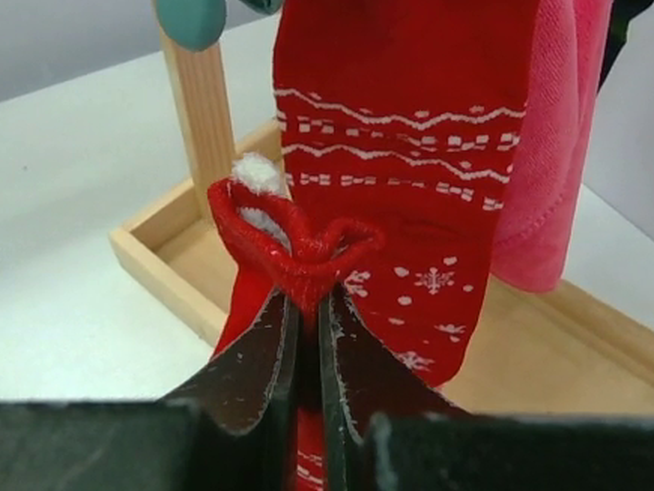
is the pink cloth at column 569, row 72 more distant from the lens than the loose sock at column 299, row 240 Yes.
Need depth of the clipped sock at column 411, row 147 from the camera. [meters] 0.199 m from the camera.
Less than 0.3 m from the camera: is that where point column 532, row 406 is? No.
